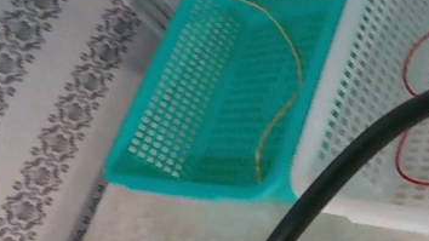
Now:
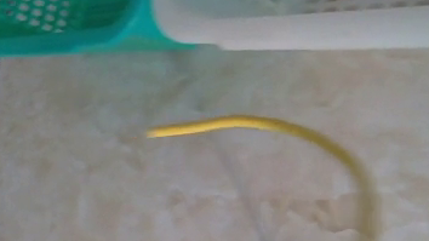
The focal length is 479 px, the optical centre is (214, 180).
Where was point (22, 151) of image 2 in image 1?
out of view
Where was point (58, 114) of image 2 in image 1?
[162, 240]
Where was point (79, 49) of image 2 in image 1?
[218, 198]
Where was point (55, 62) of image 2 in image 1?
[163, 196]
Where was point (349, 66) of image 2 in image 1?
out of view
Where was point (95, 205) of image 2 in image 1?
out of view
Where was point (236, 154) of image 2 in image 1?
out of view
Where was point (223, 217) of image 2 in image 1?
out of view
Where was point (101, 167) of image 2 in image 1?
out of view
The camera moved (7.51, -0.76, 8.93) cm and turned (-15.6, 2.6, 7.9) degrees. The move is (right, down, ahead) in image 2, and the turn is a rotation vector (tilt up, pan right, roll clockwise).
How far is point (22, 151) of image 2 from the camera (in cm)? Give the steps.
Match in image 1: out of view, so can't triangulate
Estimated depth: about 55.5 cm
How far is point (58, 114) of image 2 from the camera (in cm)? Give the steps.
Match in image 1: (162, 240)
Lens distortion: small
Without the rotation = (162, 240) rotated by (15.6, -2.6, -7.9) degrees = (140, 117)
Parallax in x = 140 - 58 = 82 px
Pixels from centre = 140 - 214 = -74 px
Depth = (focal length * move right - pixels from centre * move ahead) / parallax = (479 * 7.51 - (-74) * 8.93) / 82 = (3597.29 - (-660.82)) / 82 = 4258.11 / 82 = 51.9 cm
